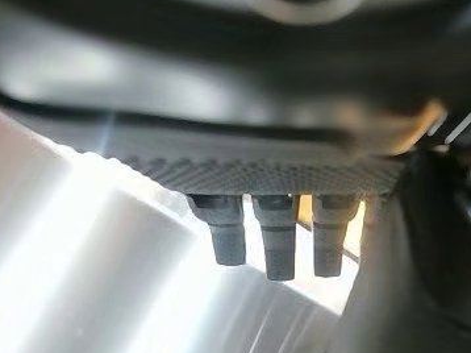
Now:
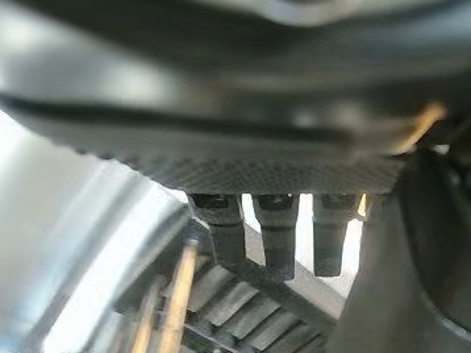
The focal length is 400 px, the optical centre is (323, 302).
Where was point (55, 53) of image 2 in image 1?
on the gripper
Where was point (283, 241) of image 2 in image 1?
on the gripper
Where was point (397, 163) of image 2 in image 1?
on the gripper
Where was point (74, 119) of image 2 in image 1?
on the gripper
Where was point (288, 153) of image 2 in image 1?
on the gripper
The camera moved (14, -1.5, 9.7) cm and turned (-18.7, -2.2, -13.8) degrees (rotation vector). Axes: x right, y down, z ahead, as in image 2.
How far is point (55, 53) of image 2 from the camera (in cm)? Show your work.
In image 1: it moves with the camera, so can't triangulate
Depth: about 4.4 cm
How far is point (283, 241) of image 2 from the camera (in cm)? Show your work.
In image 1: it moves with the camera, so can't triangulate
Depth: about 15.3 cm
